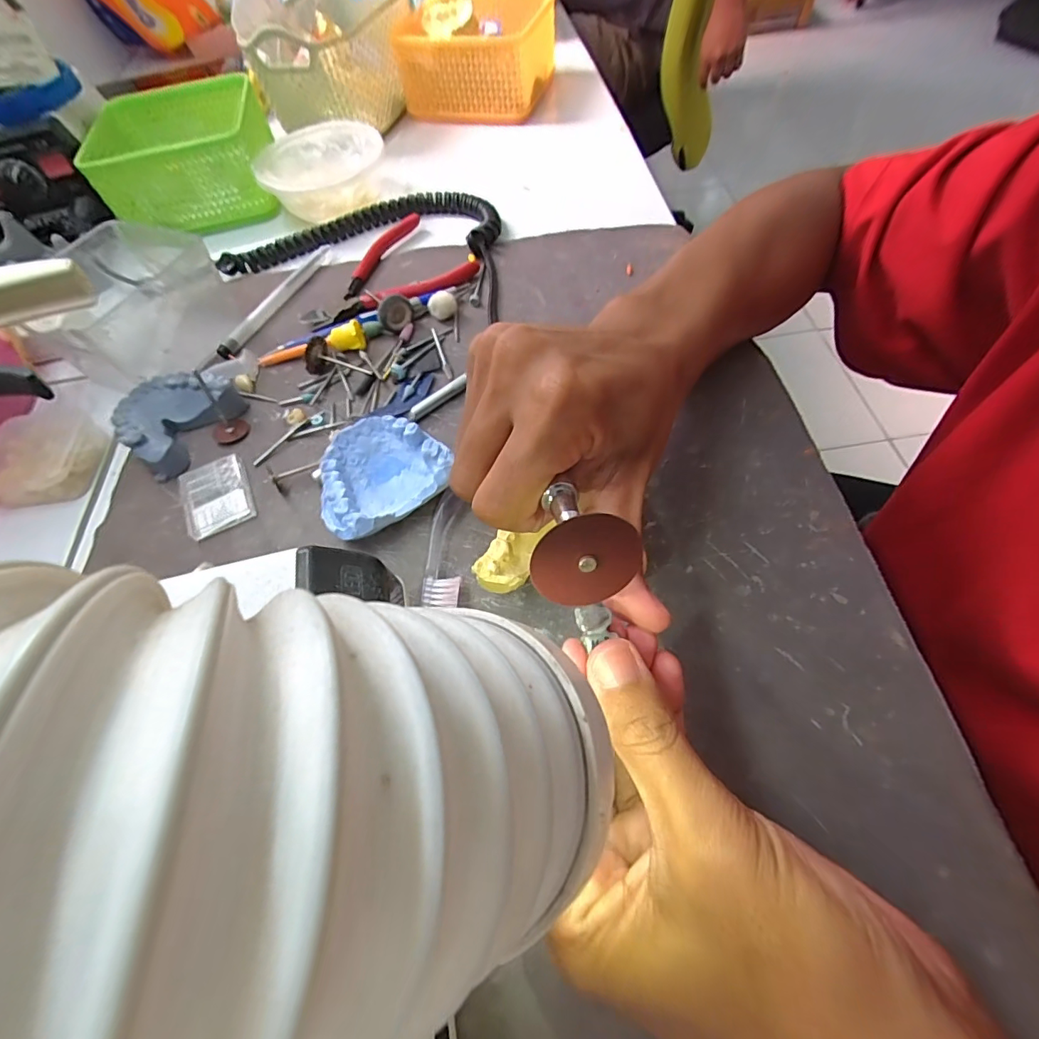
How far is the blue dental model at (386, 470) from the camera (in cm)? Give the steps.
Edges: (319, 467), (451, 467)
Actual size ~ 7.0 cm
Size in the image = 451 - 319 = 132 px
Focal length ~ 500 px
Distance = focal length * actual size / size in the image = 500 * 7.0 / 132 = 26.5 cm
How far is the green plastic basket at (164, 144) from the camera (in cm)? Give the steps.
Edges: (81, 144), (270, 142)
Actual size ~ 16.7 cm
Size in the image = sqrt((270 - 81)**2 + (144 - 142)**2) = 189 px
Distance = focal length * actual size / size in the image = 500 * 16.7 / 189 = 44.2 cm
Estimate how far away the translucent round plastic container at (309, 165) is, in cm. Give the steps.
Edges: (252, 164), (380, 164)
Actual size ~ 10.8 cm
Size in the image = 380 - 252 = 128 px
Distance = focal length * actual size / size in the image = 500 * 10.8 / 128 = 42.2 cm
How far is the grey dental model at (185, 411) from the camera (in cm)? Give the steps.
Edges: (143, 465), (230, 379)
Actual size ~ 7.3 cm
Size in the image = sqrt((230 - 143)**2 + (465 - 379)**2) = 122 px
Distance = focal length * actual size / size in the image = 500 * 7.3 / 122 = 29.9 cm
